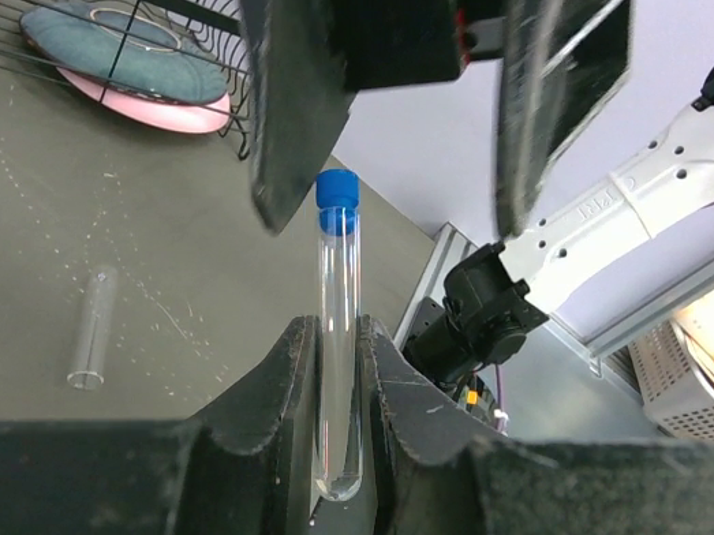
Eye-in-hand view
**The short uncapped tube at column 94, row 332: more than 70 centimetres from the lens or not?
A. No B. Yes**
A

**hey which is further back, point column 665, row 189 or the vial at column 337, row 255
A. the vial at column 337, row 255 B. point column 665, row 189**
B

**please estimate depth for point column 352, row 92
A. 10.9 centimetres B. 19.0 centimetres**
B

